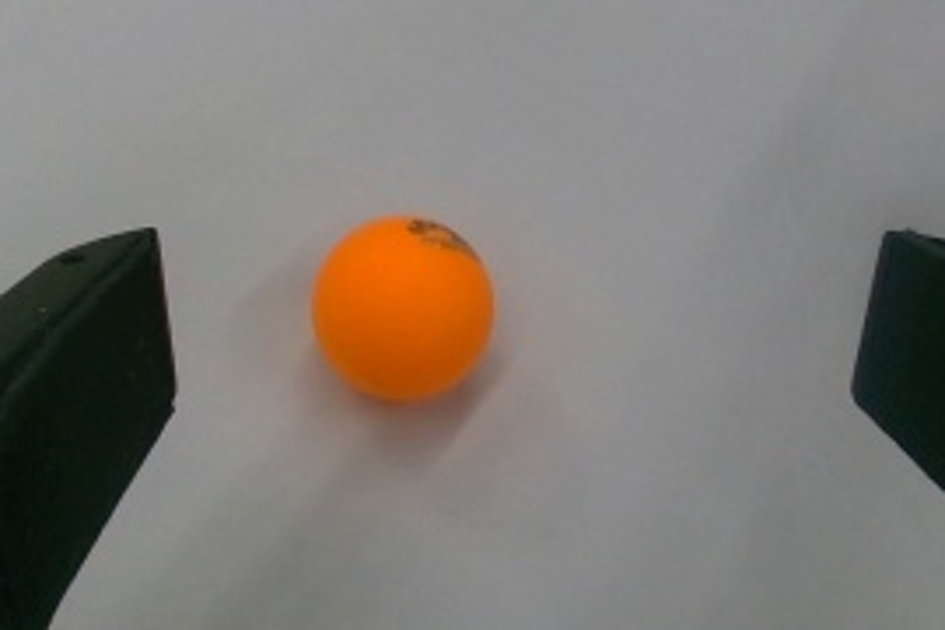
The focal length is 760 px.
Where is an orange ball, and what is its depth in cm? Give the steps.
Position in the image: (404, 309)
Endpoints: (313, 309), (495, 309)
Span in the image = 495 - 313 = 182 px
True span ~ 3.9 cm
Distance from the camera = focal length * true span / span in the image = 760 * 3.9 / 182 = 16.3 cm
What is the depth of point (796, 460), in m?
0.185
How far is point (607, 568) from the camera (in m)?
0.163
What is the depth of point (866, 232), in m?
0.234
